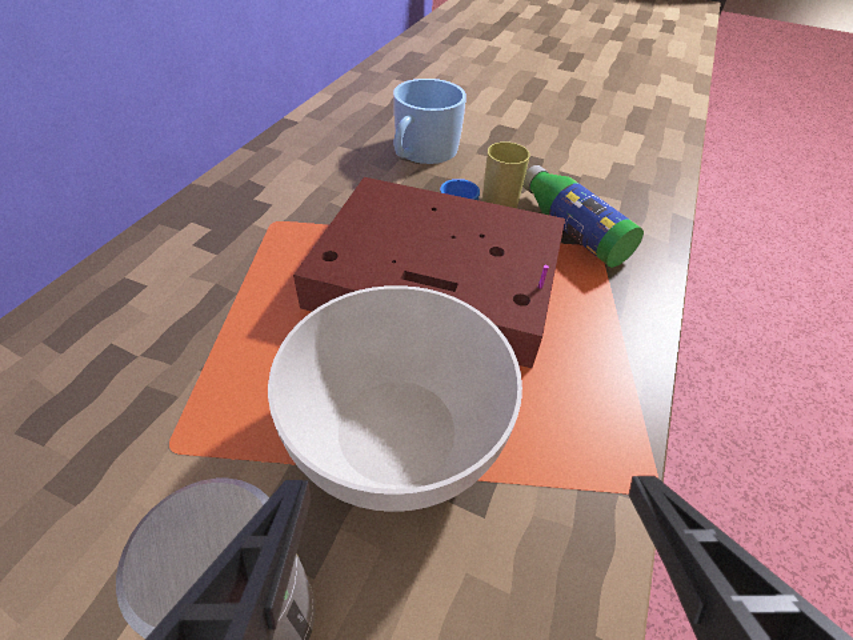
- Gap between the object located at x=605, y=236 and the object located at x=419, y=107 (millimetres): 112
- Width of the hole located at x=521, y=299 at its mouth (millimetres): 15
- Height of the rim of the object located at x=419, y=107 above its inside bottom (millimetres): 68
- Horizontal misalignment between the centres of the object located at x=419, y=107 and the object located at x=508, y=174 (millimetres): 150
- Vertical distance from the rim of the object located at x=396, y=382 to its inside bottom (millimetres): 72
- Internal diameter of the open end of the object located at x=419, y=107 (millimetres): 81
